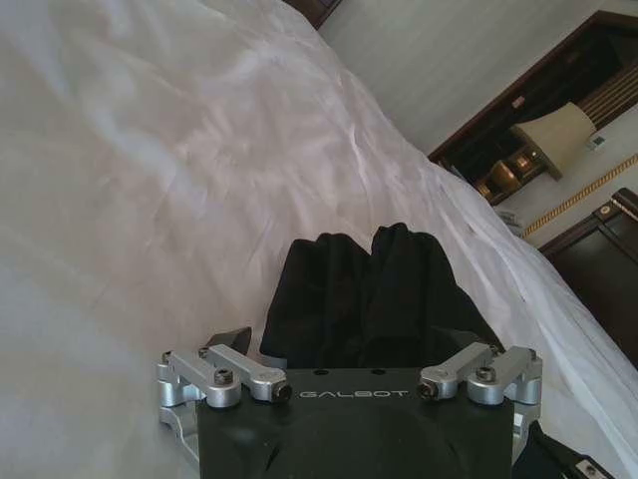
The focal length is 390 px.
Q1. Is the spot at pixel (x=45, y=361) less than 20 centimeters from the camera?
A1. Yes.

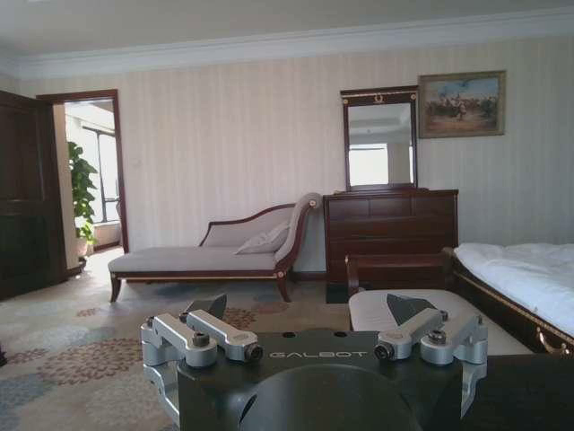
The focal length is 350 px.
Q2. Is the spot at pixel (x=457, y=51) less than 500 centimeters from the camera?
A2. Yes.

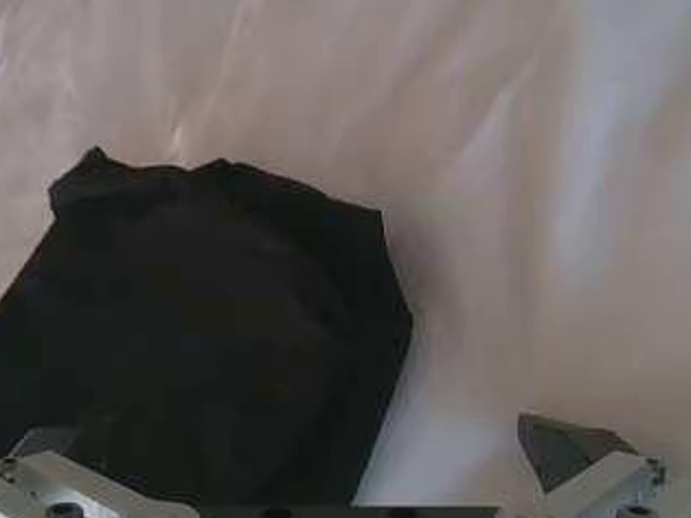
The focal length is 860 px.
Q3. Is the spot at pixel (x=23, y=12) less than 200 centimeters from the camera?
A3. Yes.

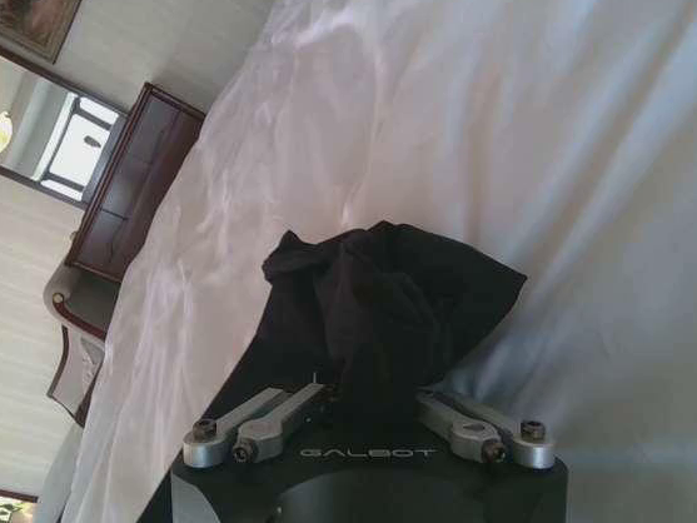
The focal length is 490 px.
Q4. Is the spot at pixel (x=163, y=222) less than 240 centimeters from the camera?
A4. Yes.

